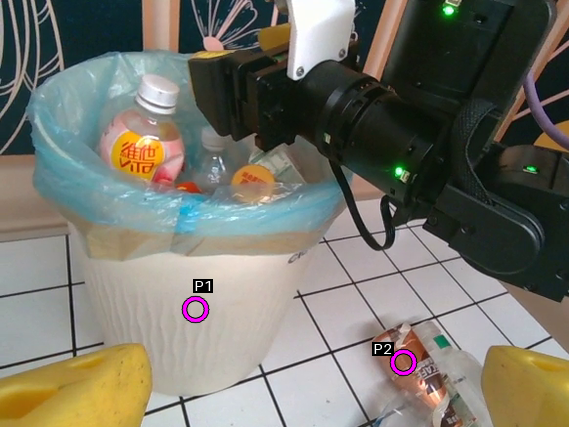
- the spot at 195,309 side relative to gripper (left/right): left
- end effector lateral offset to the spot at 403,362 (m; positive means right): 0.11
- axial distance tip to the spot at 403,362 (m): 0.28
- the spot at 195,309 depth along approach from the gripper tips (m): 0.18
